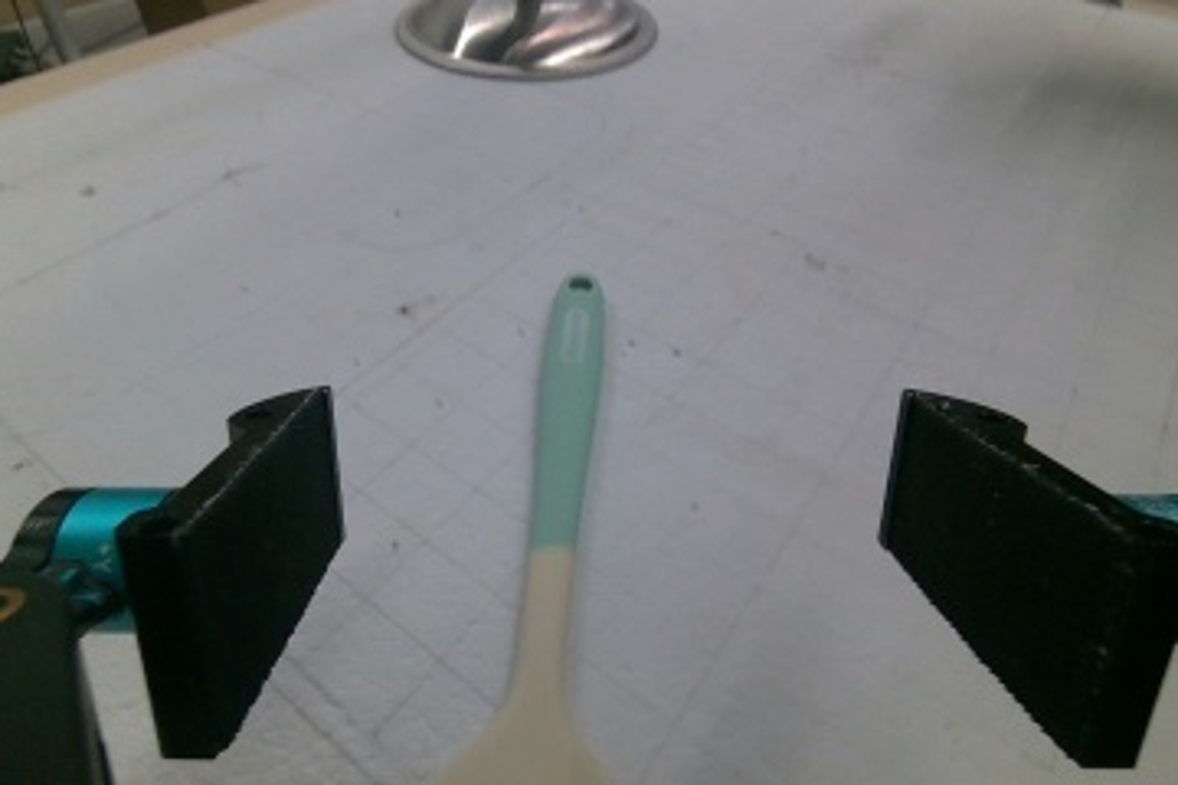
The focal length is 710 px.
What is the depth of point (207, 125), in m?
0.32
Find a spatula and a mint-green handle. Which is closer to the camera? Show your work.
Spatula: at (531, 750), depth ≈ 14.2 cm
Mint-green handle: at (574, 348), depth ≈ 21.5 cm
Depths: 14.2 < 21.5
Closer to the camera: spatula
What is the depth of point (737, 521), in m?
0.18
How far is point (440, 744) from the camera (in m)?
0.14
